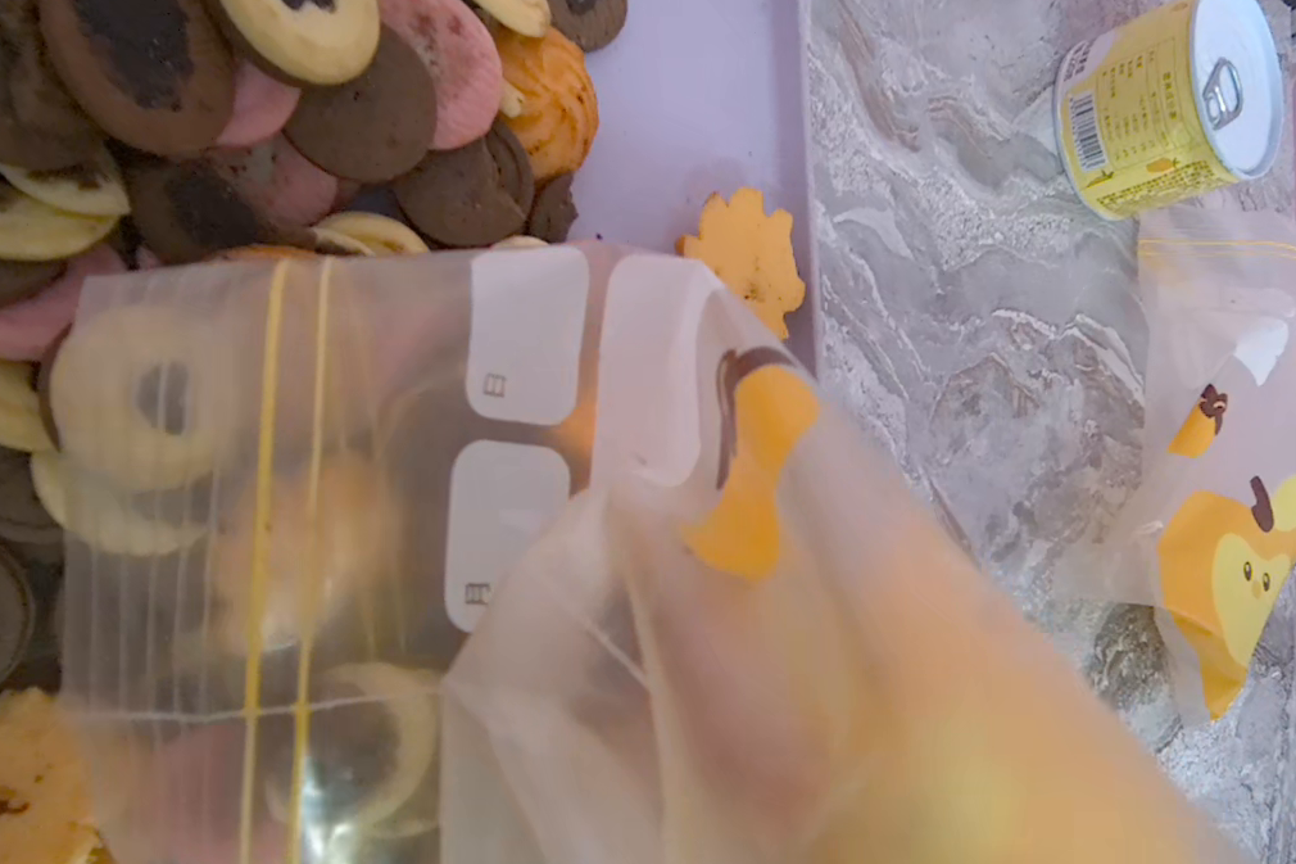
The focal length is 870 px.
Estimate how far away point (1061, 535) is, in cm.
36.8
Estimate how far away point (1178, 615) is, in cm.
34.2
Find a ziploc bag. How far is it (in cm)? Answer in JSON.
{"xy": [1278, 335], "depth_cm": 36.3}
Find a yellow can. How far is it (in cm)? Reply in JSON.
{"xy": [1167, 95], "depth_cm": 33.6}
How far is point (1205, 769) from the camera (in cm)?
43.8
